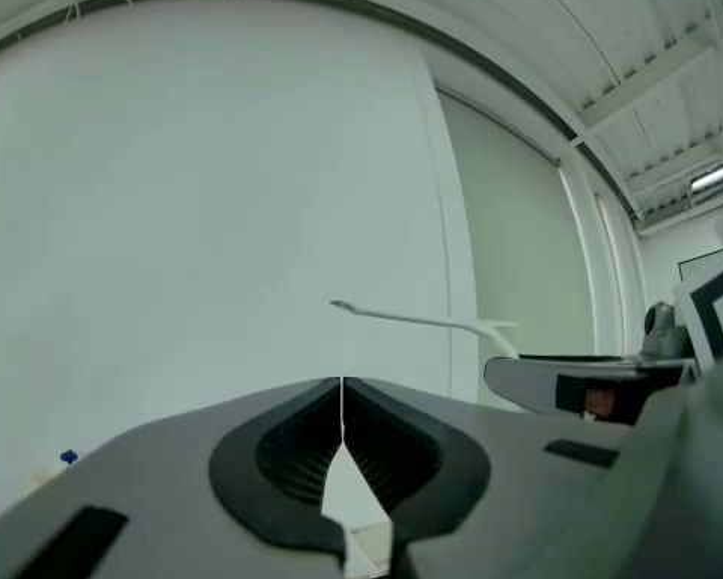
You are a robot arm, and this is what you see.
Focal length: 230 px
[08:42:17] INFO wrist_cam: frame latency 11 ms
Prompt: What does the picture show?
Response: A grey gripper with black tips points toward a large white wall in a room with a white beamed ceiling, with some equipment on the right.

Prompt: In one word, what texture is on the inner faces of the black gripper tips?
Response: Ridged

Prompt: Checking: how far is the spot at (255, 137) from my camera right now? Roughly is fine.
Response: 43 centimeters

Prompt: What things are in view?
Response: Gripper jaws, white wall, pale panel, curved white rod, ceiling beams, a light

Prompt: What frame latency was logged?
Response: The logged frame latency was 11 ms.

